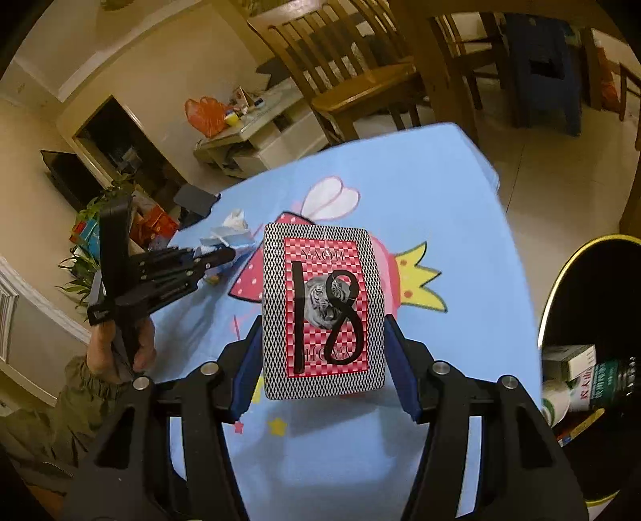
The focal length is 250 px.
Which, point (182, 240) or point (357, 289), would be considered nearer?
point (357, 289)

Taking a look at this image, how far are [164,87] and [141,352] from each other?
12.065ft

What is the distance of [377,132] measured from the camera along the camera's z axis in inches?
52.32

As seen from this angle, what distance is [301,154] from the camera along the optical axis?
141.6cm

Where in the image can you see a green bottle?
(613, 381)

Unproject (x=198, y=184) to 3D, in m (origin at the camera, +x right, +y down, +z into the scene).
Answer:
(-1.693, -0.999, 2.919)

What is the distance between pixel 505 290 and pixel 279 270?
0.141 meters

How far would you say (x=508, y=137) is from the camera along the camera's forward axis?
81.5 cm

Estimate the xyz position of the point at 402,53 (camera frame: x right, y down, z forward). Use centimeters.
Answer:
(37.9, -98.6, 83.6)

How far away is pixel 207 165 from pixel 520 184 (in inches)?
135.91

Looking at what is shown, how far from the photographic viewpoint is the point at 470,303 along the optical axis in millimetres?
138

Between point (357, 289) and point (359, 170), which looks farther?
point (359, 170)

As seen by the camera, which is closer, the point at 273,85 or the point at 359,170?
the point at 359,170

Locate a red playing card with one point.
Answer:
(325, 313)

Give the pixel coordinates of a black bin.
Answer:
(561,281)

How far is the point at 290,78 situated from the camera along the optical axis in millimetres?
2316

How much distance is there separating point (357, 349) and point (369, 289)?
29 mm

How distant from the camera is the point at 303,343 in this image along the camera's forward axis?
0.331ft

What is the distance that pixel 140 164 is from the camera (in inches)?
112.66

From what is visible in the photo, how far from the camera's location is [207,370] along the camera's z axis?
2.86 inches
